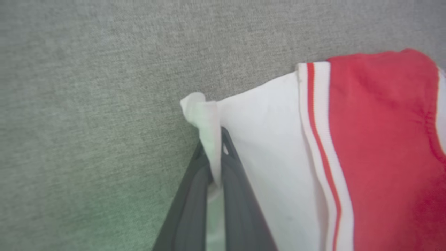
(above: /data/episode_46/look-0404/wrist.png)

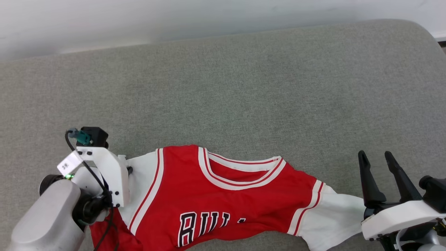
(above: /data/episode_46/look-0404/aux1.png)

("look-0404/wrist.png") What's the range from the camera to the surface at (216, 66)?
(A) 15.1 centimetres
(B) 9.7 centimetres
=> (B)
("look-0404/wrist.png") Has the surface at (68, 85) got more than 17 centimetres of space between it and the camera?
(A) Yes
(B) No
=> (B)
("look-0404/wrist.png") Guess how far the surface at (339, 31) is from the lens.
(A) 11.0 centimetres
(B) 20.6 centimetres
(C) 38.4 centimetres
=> (A)
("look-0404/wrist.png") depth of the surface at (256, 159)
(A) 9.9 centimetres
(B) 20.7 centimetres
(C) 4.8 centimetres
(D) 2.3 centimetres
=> (A)
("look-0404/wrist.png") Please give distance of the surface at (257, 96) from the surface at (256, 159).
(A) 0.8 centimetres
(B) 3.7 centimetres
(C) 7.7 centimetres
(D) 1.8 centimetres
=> (B)
